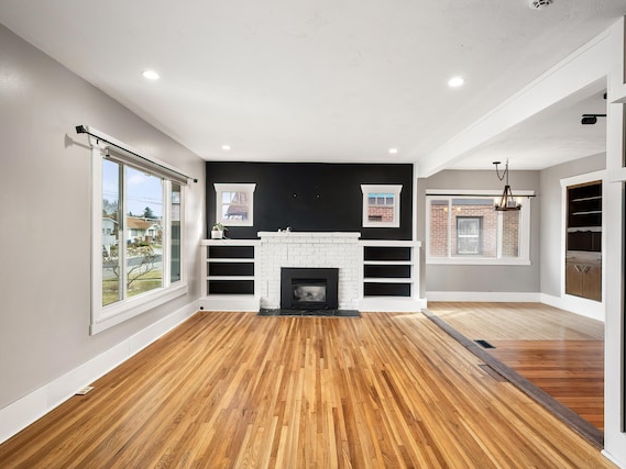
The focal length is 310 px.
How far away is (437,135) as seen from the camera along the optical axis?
4.20m

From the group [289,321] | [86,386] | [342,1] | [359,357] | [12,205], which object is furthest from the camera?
[289,321]

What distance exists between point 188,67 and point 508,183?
20.8 feet

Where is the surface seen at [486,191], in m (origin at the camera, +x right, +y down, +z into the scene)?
(3.56, -0.88, 6.42)

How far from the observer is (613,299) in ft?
6.26

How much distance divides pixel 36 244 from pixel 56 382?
109 cm

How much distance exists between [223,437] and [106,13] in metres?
2.73

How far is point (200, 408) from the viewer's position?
7.93 feet

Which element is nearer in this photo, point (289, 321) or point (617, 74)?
point (617, 74)

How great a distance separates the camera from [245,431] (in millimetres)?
2128

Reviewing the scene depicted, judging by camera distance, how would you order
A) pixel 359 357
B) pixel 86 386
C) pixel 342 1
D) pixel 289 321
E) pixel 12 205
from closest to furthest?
pixel 342 1 → pixel 12 205 → pixel 86 386 → pixel 359 357 → pixel 289 321

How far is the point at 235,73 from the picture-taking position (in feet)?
8.40

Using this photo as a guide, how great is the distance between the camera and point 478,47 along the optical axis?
2191mm

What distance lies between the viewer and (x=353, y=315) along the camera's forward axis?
530 cm

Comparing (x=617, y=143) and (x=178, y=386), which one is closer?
(x=617, y=143)

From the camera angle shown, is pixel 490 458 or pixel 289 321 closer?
pixel 490 458

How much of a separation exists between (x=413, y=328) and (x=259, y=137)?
11.5 ft

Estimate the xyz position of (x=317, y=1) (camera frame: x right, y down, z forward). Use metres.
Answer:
(0.03, -1.30, 1.75)

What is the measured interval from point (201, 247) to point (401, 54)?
4550mm

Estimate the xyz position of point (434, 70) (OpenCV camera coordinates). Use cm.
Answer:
(97, -132, 252)

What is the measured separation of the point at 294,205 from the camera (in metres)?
5.97

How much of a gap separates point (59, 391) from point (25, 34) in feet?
8.56

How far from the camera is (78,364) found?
269 centimetres
